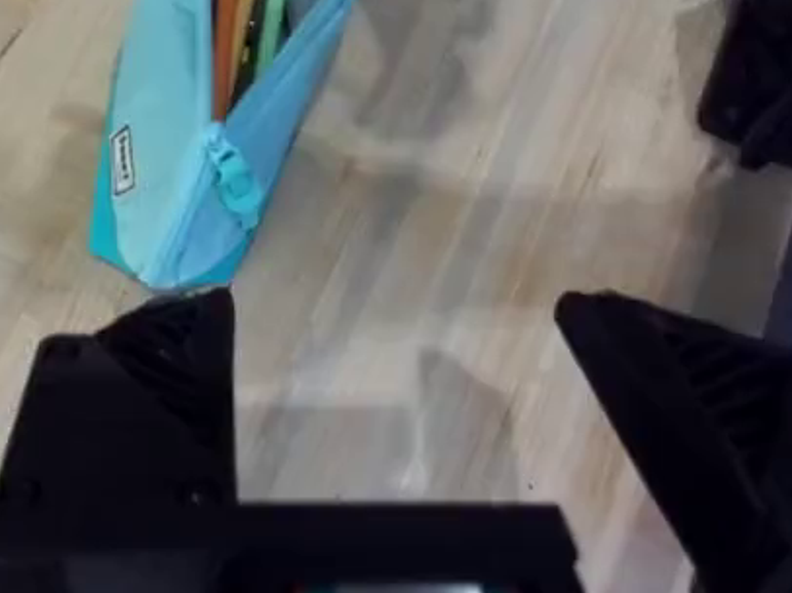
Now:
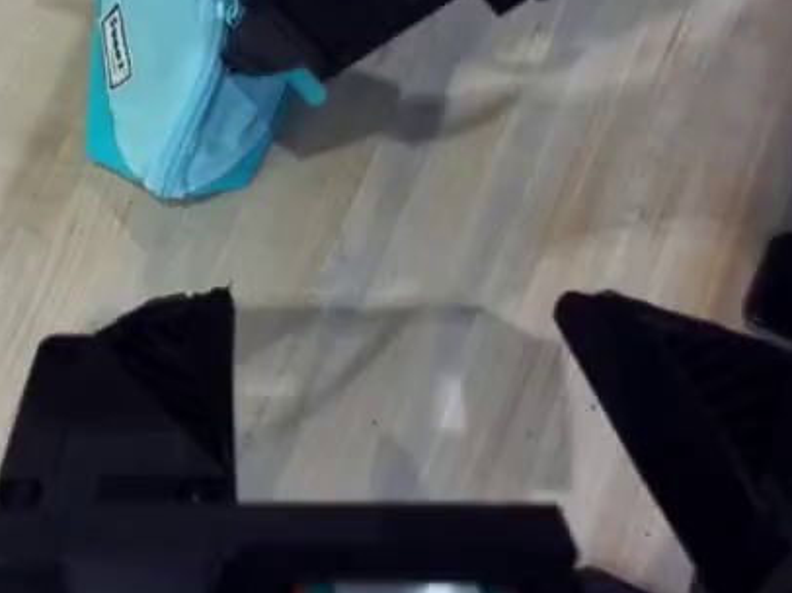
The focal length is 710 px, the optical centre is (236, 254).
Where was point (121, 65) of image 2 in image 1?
[127, 176]
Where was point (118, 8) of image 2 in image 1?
[127, 128]
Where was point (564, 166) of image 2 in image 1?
[503, 272]
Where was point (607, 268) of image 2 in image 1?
[541, 361]
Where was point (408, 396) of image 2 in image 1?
[368, 473]
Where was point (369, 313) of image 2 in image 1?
[334, 396]
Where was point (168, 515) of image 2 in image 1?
on the gripper
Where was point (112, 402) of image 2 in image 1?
on the gripper
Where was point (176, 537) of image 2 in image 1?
on the gripper
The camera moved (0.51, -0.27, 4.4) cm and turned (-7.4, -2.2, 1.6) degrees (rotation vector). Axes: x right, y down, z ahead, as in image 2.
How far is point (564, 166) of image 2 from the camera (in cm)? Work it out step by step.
Same point in image 1: (503, 272)
Lens distortion: small
With the camera's turn undone = (503, 272) rotated by (7.4, 2.2, -1.6) degrees = (535, 172)
Shift in x = 535 − 564 = -29 px
Pixels from centre = 535 − 236 = 299 px
Depth = (focal length × move right − pixels from centre × move ahead) / shift = (710 × 0.51 − 299 × 4.4) / (-29) = (362.1 − 1315.6) / (-29) = -953.5 / (-29) = 32.9 cm
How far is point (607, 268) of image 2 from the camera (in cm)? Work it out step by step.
Same point in image 1: (541, 361)
Lens distortion: small
With the camera's turn undone = (541, 361) rotated by (7.4, 2.2, -1.6) degrees = (572, 261)
Shift in x = 572 − 607 = -35 px
Pixels from centre = 572 − 236 = 336 px
Depth = (focal length × move right − pixels from centre × move ahead) / shift = (710 × 0.51 − 336 × 4.4) / (-35) = (362.1 − 1478.4) / (-35) = -1116.3 / (-35) = 31.9 cm
